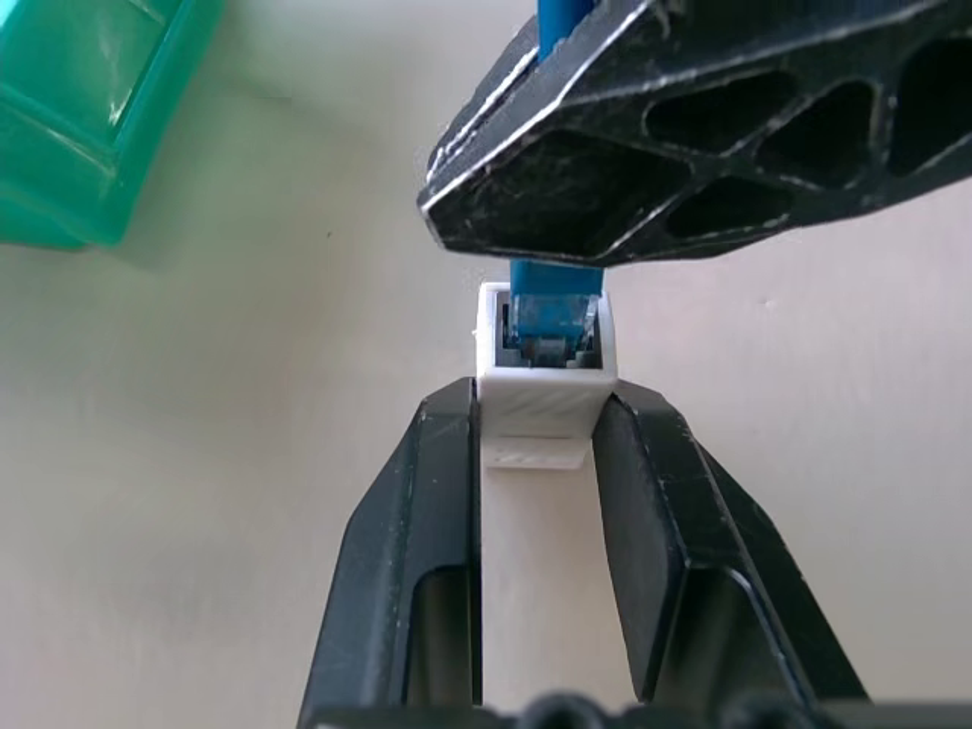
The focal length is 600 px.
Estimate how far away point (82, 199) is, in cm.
11.6
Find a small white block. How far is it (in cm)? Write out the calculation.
Pixel: (538, 410)
Endpoints: (477, 375), (615, 375)
Apparent span = 615 - 477 = 138 px
Actual span: about 2.0 cm
Depth = focal length * actual span / apparent span = 600 * 2.0 / 138 = 8.7 cm
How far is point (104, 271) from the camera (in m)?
0.127
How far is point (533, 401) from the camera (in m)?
0.091
